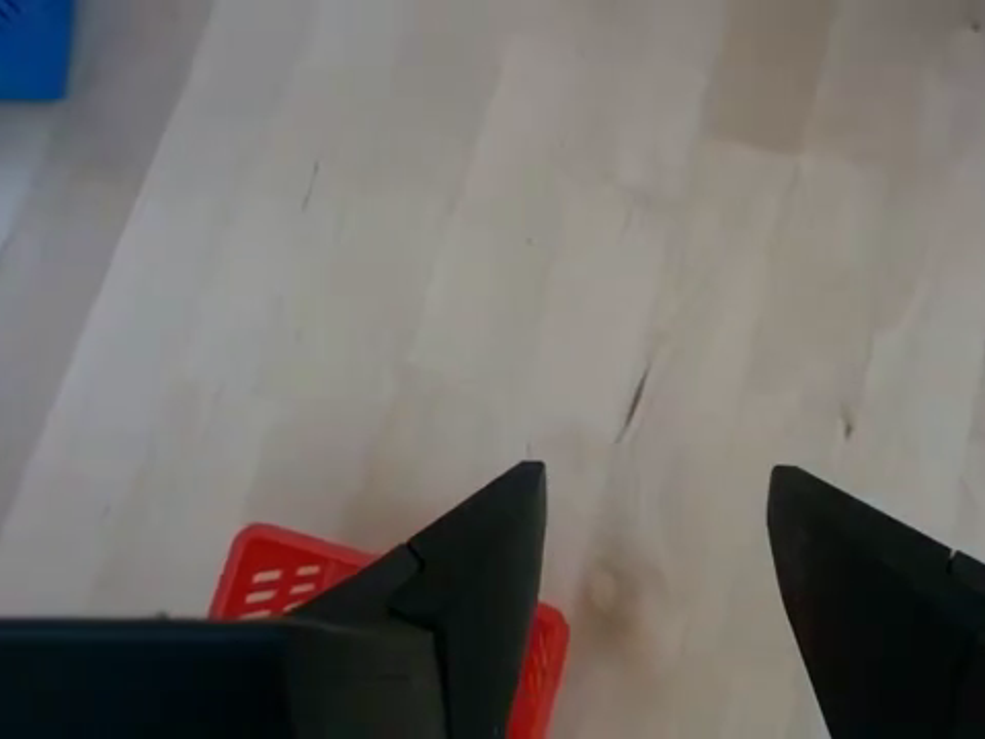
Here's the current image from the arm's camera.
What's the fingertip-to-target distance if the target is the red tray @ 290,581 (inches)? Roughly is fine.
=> 7 inches.
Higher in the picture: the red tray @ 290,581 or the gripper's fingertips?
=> The gripper's fingertips.
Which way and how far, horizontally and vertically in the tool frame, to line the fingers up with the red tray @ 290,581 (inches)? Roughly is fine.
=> Left 5 inches, then down 4 inches.
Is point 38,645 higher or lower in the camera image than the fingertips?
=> Lower.
